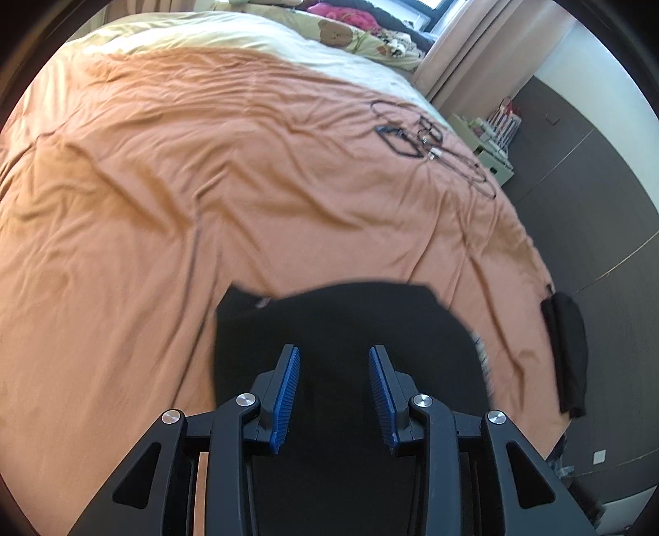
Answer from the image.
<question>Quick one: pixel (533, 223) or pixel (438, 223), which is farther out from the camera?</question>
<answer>pixel (533, 223)</answer>
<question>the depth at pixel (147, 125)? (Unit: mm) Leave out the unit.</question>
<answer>236</answer>
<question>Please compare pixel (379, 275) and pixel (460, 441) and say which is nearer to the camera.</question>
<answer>pixel (460, 441)</answer>
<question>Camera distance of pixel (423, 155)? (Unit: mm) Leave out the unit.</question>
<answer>460</answer>
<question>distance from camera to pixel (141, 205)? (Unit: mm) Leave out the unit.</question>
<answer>202</answer>
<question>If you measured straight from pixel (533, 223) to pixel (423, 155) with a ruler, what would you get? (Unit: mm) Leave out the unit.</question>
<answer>1286</answer>
